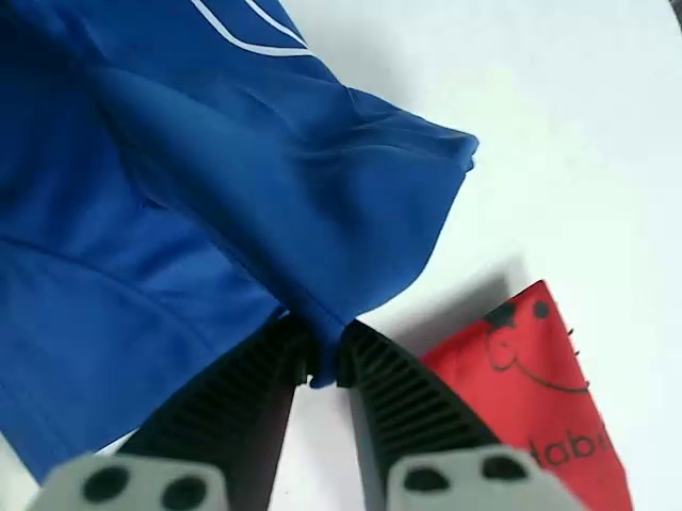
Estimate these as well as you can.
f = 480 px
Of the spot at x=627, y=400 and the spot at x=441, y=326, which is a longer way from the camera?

The spot at x=627, y=400.

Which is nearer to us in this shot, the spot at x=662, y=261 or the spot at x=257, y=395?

The spot at x=257, y=395.

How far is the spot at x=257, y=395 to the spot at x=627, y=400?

Roughly 0.352m.

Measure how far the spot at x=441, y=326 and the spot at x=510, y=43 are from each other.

Roughly 0.172m.

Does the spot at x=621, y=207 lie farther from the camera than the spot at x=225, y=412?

Yes.

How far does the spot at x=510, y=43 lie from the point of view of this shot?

Roughly 0.284m.

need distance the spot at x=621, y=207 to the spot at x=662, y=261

Roughly 0.058m.

